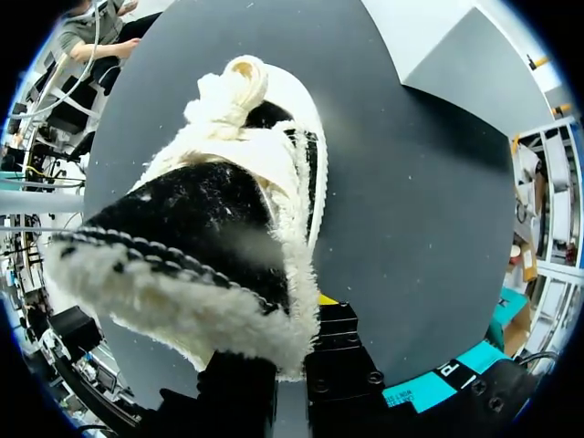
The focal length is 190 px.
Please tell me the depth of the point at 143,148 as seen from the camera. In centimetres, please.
Depth: 14.2 cm.
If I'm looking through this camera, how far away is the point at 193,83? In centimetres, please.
It's about 14.2 cm away.
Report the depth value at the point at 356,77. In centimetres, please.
About 14.8 cm.
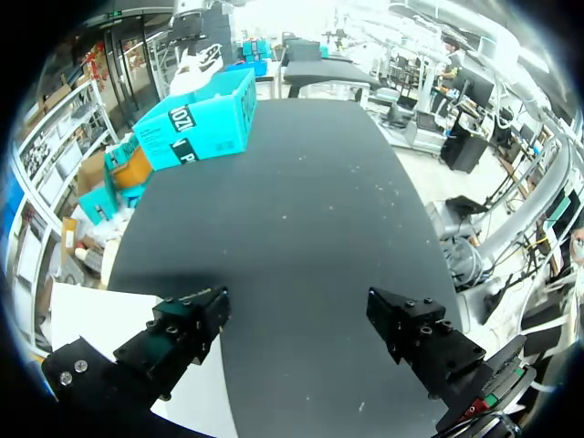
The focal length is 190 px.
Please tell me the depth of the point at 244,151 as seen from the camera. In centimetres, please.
Depth: 44.9 cm.
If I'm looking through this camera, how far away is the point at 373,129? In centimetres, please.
It's about 55.2 cm away.
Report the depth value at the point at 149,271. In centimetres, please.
About 26.8 cm.
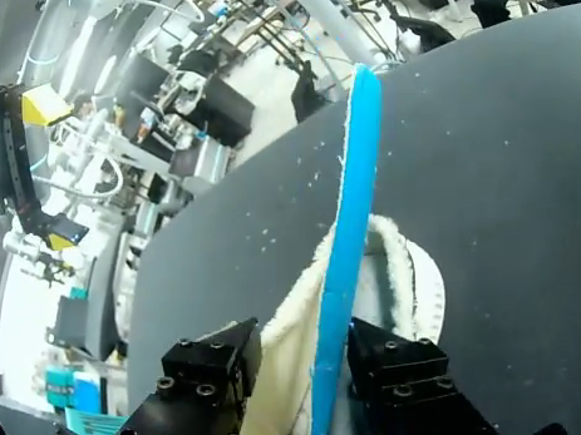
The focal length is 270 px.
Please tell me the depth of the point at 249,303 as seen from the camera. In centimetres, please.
Depth: 25.1 cm.
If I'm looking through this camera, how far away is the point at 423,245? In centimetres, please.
It's about 15.9 cm away.
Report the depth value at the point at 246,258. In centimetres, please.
About 28.0 cm.
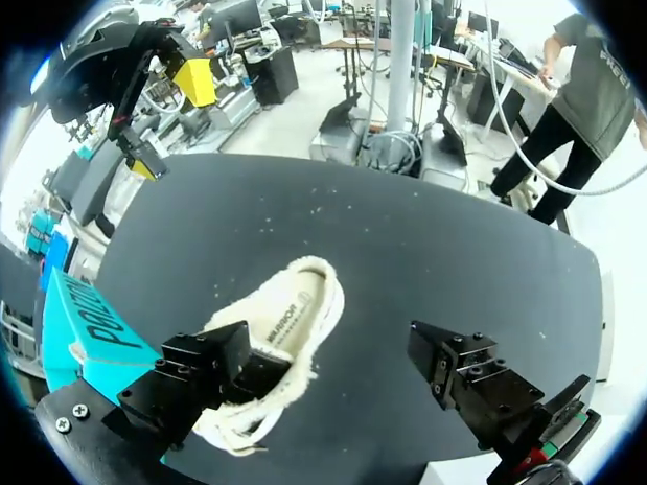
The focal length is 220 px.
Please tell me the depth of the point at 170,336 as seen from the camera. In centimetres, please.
Depth: 26.0 cm.
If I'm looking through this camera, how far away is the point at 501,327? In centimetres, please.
It's about 20.4 cm away.
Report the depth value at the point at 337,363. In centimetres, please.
About 22.4 cm.
